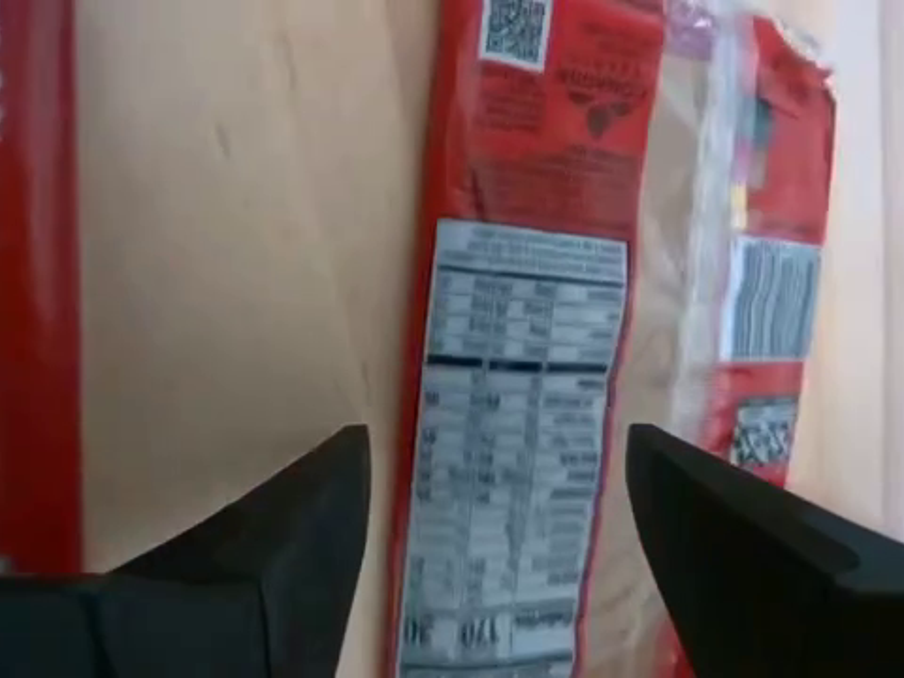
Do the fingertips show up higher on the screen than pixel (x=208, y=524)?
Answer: yes
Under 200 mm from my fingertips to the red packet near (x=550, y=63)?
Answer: yes
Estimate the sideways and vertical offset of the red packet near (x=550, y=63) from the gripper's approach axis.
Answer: 8 mm right, then 64 mm up
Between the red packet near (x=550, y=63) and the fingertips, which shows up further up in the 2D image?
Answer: the red packet near (x=550, y=63)
